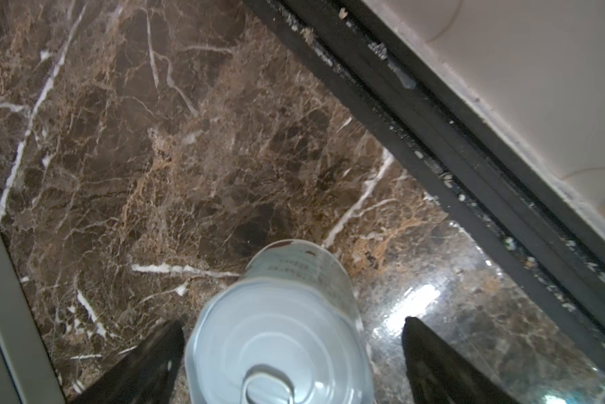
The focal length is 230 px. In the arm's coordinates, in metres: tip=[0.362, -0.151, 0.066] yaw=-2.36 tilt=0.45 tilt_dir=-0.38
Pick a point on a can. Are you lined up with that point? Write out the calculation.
Can: at (275, 347)
Going straight down, the gripper lands at: (289, 331)
Offset right in the picture ≈ -0.004 m
Offset up in the picture ≈ -0.003 m
Picture right, in the arm's axes = (cos(yaw), sin(yaw)) = (cos(-2.36), sin(-2.36)) = (-0.710, -0.704)
Picture up, in the arm's axes = (-sin(yaw), cos(yaw)) = (0.704, -0.710)
Move = offset right * picture right + offset up * picture up = -0.004 * (-0.710, -0.704) + (-0.003) * (0.704, -0.710) = (0.001, 0.005) m
New position = tip + move = (0.362, -0.151) + (0.001, 0.005) = (0.363, -0.146) m
Length of the move = sqrt(0.001^2 + 0.005^2) = 0.005 m
Lined up (within 0.02 m)? 0.005 < 0.02, so yes
